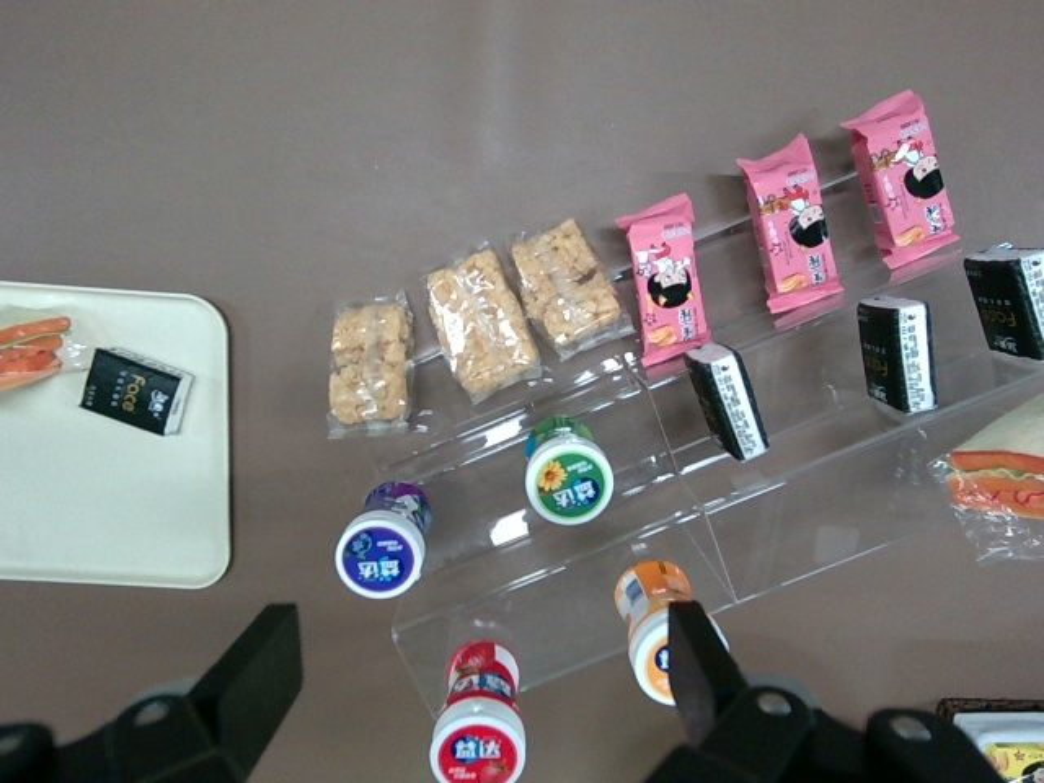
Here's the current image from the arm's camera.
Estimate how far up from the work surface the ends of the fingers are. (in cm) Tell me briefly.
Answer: I'd estimate 40.0 centimeters.
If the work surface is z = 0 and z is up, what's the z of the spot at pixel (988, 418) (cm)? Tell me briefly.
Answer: It's 15.1 centimeters up.
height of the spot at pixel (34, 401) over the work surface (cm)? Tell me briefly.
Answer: It's 0.0 centimeters up.
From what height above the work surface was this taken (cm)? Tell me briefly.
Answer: The camera is at 54.4 centimeters.
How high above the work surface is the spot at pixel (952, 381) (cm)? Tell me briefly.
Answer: Its height is 6.1 centimeters.
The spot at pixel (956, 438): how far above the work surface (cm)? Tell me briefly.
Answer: It's 14.6 centimeters up.
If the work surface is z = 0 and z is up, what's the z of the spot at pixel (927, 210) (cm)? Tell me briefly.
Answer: It's 6.4 centimeters up.
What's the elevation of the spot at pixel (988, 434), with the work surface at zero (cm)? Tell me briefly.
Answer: It's 16.4 centimeters up.
